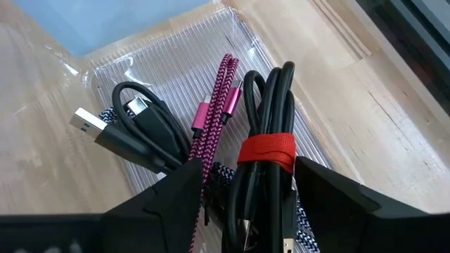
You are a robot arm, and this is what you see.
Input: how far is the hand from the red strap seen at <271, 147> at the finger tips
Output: about 0.012 m
